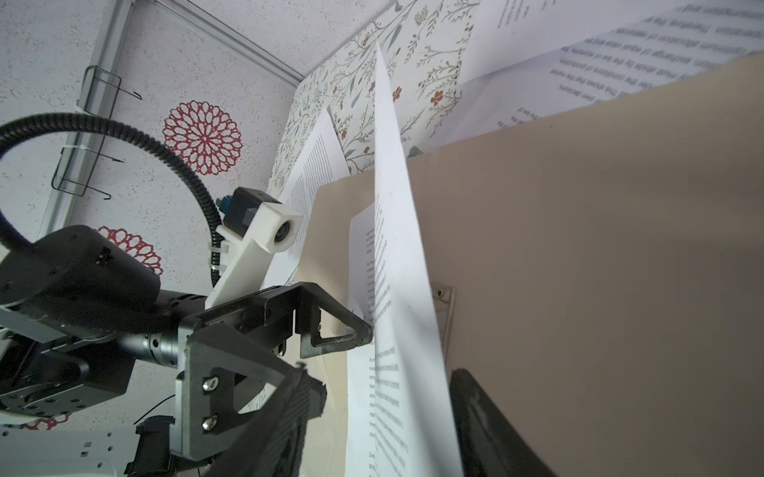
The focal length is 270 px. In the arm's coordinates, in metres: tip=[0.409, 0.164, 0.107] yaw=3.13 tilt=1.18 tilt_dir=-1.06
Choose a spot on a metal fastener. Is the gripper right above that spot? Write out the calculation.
Metal fastener: pixel (211, 383)
Going straight down, the gripper lands at: (504, 378)
Error right in the image ≈ -0.108 m
Error up in the image ≈ -0.001 m
Image right, in the arm's axes = (cos(yaw), sin(yaw)) = (cos(3.13), sin(3.13)) = (-1.000, 0.012)
Image up, in the arm's axes = (-sin(yaw), cos(yaw)) = (-0.012, -1.000)
Move = error right × image right + error up × image up = -0.108 × (-1.000, 0.012) + (-0.001) × (-0.012, -1.000) = (0.108, 0.000) m
New position = tip + move = (0.409, 0.164) + (0.108, 0.000) = (0.517, 0.164) m
Length of the move = √(0.108² + 0.000²) = 0.108 m
Lined up (within 0.02 m)? 0.108 ≥ 0.02, so no
